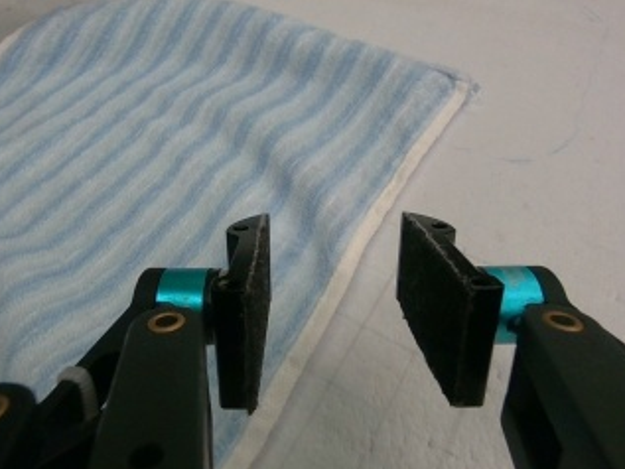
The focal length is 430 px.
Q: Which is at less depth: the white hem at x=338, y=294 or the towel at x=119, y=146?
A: the white hem
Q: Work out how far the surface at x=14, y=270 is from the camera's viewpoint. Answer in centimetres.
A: 17 cm
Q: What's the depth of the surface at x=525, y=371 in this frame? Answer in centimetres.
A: 7 cm
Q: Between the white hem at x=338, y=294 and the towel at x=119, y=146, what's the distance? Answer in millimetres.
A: 139 mm
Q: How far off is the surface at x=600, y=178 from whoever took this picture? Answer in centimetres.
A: 19 cm
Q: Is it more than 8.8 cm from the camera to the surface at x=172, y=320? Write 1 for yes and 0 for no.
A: 0
